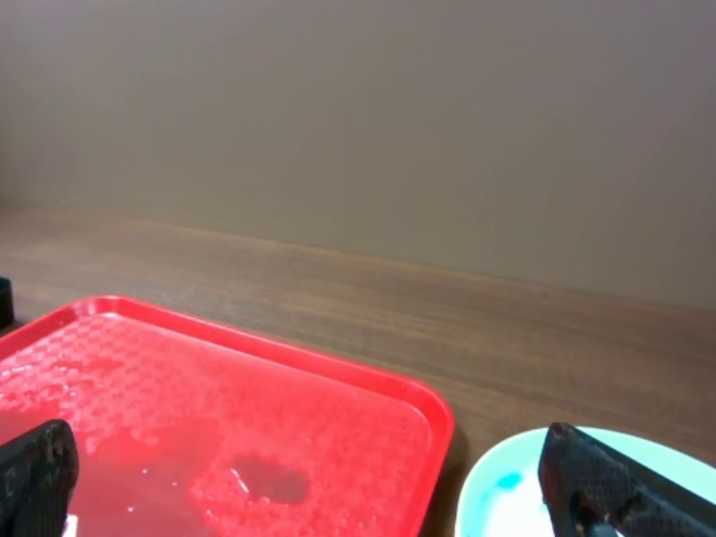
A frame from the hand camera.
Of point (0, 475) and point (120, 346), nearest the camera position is point (0, 475).
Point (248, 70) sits 62.4 centimetres from the camera.
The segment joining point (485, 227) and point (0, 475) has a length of 57.7 centimetres.
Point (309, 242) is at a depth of 69.5 centimetres.
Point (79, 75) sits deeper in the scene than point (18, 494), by 64.9 centimetres.
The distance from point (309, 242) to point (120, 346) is 31.9 centimetres.
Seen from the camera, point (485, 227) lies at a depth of 60.0 centimetres.
